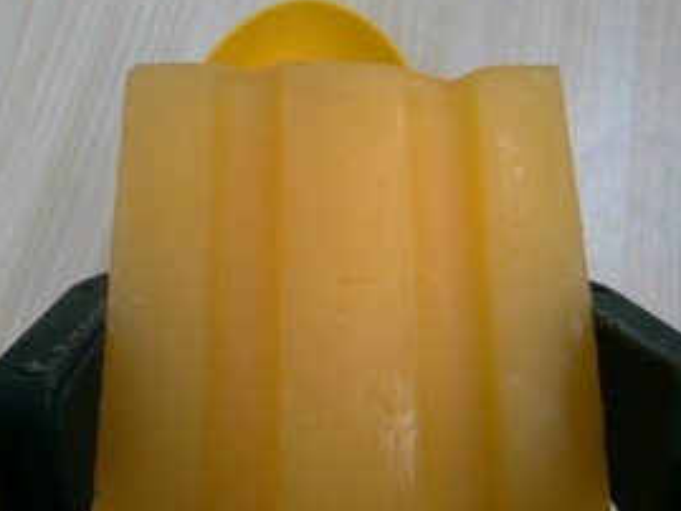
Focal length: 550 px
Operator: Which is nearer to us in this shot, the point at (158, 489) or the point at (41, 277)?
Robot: Depth-wise, of the point at (158, 489) and the point at (41, 277), the nearer is the point at (158, 489).
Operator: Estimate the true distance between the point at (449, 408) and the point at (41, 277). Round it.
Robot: The 3D distance between the point at (449, 408) and the point at (41, 277) comes to 18 centimetres.
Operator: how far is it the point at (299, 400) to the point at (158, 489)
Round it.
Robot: In the real scene, the point at (299, 400) and the point at (158, 489) are separated by 2 centimetres, point to point.
